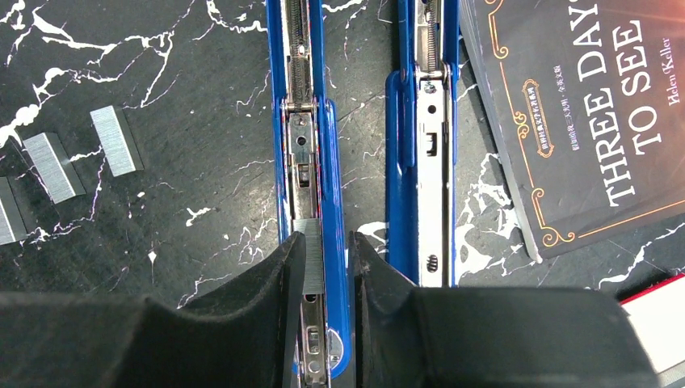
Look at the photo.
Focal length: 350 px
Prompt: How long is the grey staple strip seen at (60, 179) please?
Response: 3 centimetres.

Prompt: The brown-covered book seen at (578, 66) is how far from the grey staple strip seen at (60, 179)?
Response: 26 centimetres.

